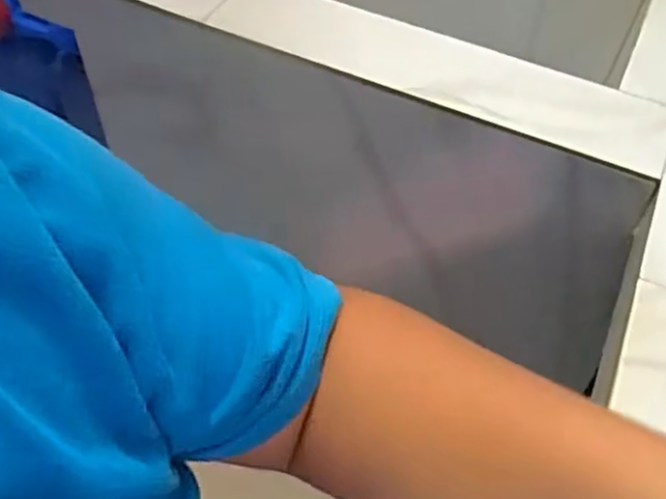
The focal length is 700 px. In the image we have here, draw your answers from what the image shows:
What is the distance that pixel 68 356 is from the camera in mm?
234

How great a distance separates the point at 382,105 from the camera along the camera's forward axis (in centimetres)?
85.3

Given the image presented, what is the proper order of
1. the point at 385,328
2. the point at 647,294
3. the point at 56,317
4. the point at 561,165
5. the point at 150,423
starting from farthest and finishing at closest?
1. the point at 561,165
2. the point at 647,294
3. the point at 385,328
4. the point at 150,423
5. the point at 56,317

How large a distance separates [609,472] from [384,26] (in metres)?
0.744

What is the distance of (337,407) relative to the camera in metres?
0.329

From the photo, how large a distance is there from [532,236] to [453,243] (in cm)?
11.0

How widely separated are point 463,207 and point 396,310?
0.558 m

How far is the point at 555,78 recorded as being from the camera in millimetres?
844

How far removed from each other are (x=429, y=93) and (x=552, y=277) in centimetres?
30.3

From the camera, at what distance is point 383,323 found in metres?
0.348

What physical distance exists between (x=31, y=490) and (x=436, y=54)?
0.749 meters

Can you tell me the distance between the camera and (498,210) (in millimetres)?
877

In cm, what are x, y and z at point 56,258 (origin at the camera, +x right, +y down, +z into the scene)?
(-8.5, 0.2, 22.8)

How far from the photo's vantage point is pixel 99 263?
242 millimetres

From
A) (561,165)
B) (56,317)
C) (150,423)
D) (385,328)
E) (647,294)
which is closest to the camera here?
(56,317)

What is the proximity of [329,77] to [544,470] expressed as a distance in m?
0.669

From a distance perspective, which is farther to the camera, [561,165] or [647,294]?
[561,165]

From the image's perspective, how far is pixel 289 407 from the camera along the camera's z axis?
329 mm

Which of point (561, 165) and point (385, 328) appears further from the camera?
point (561, 165)

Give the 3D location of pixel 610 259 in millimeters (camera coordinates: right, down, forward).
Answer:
(350, 10, 863)

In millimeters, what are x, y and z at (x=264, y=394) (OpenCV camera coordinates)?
(-28, 61, 312)

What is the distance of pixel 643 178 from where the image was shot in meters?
0.753
